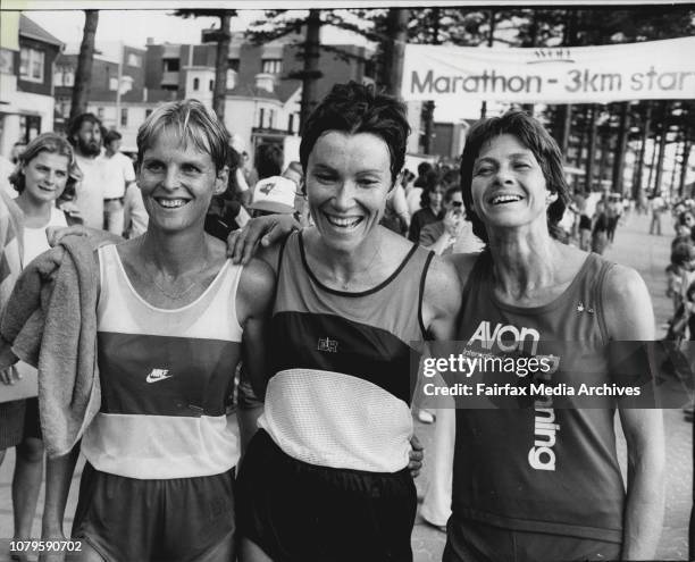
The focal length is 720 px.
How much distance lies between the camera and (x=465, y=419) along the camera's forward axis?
6.63ft

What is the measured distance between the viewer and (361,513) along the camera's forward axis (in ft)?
6.68

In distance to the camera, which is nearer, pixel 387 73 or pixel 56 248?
pixel 56 248

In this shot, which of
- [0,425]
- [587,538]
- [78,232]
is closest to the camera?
[587,538]

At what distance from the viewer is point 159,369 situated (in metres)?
2.09

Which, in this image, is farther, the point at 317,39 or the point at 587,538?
the point at 317,39

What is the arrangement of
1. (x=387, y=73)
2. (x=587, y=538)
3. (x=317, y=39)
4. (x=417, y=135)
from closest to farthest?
(x=587, y=538), (x=387, y=73), (x=317, y=39), (x=417, y=135)

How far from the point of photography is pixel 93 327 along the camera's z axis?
6.68ft

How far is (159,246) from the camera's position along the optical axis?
220cm

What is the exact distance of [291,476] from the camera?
2.05m

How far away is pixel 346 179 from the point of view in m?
2.02

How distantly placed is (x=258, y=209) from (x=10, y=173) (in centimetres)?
169

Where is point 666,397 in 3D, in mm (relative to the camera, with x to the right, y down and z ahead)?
(900, 330, 2041)

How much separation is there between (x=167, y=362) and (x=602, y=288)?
1.22 meters

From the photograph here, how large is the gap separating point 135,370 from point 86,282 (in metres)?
0.29

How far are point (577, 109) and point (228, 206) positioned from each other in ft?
123

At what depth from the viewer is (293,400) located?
2.05m

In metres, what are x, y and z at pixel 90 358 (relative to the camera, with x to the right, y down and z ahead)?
(-0.72, 0.22, 2.03)

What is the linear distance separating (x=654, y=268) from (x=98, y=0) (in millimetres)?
19989

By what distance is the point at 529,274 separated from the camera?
200 cm

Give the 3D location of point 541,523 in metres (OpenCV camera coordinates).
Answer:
(0.50, 0.63, 1.88)

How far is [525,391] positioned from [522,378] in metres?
0.03

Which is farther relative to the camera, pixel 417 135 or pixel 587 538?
pixel 417 135
